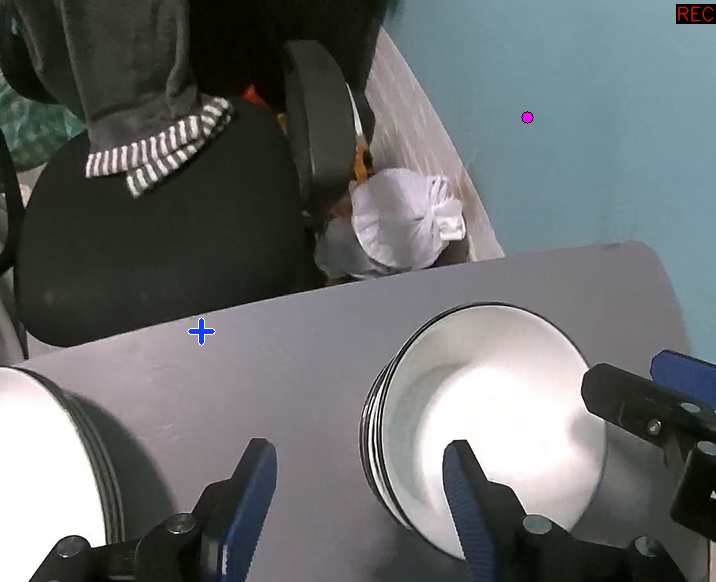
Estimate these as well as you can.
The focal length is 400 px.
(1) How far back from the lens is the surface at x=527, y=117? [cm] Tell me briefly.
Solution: The camera is separated from the surface at x=527, y=117 by 47 centimetres.
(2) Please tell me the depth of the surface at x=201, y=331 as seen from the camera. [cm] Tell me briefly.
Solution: Relative to the camera, the surface at x=201, y=331 sits at a depth of 24 centimetres.
